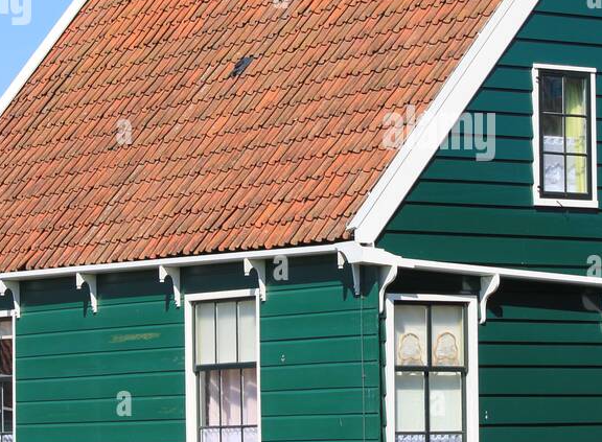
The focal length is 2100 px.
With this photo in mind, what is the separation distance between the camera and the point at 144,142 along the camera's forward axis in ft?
83.4

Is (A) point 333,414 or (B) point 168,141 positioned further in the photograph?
(B) point 168,141

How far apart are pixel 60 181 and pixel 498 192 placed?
22.0 feet

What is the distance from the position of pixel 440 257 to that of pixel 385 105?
5.84 ft

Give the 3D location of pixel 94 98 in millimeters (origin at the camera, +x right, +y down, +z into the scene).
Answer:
(-2672, -1588, 27459)

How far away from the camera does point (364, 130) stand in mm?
21896

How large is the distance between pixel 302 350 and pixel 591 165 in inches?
152

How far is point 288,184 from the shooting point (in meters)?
22.1

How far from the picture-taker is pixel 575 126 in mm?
22775

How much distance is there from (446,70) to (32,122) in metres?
8.49

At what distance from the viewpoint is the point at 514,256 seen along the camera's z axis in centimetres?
2197

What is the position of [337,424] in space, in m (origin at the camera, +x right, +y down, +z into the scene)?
(0.36, 2.04, 21.13)

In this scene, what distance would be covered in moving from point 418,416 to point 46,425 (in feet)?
19.0

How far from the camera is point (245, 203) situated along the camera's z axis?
2253cm

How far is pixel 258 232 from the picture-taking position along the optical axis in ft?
71.7

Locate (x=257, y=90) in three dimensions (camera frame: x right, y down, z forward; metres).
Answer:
(-0.50, -1.51, 24.37)

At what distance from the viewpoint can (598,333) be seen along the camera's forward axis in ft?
74.2

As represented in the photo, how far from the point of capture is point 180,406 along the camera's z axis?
23.1 m

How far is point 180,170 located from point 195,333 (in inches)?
84.9

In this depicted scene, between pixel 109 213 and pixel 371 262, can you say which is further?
pixel 109 213
